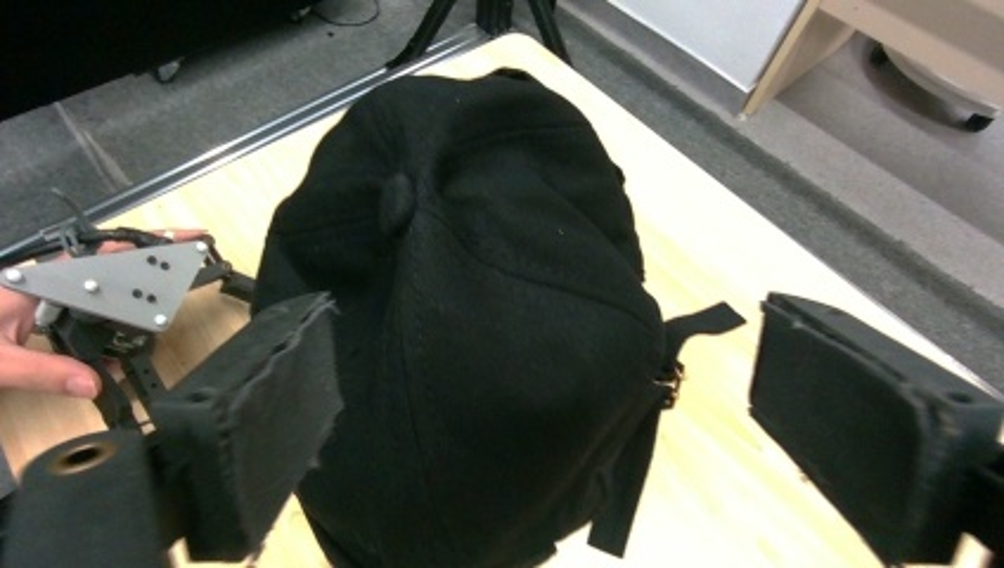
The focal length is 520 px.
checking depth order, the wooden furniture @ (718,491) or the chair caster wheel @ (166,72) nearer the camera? wooden furniture
